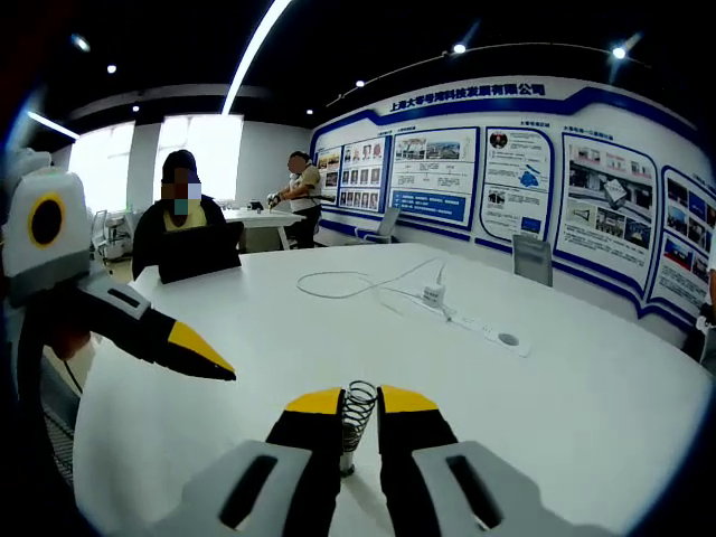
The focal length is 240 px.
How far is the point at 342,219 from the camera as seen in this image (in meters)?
3.824

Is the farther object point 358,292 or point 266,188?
point 266,188

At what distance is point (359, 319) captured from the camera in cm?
37.8

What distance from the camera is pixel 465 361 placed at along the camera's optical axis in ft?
0.926

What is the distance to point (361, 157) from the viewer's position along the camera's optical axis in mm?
3198

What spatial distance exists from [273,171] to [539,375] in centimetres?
489.6

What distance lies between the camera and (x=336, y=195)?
388.0 centimetres

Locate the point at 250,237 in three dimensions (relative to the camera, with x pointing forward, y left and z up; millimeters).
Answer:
(2512, 1314, 454)

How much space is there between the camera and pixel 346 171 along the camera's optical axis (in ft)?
11.648

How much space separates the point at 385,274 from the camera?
62.3 centimetres

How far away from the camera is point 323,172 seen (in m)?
4.091

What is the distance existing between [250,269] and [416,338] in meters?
0.451

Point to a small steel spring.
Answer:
(358, 410)

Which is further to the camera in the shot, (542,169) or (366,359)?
(542,169)

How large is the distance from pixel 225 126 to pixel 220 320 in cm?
462.6

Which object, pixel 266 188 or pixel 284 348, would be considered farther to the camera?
pixel 266 188

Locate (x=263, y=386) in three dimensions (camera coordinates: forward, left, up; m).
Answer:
(0.210, 0.102, -0.114)

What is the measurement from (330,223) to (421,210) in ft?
6.687
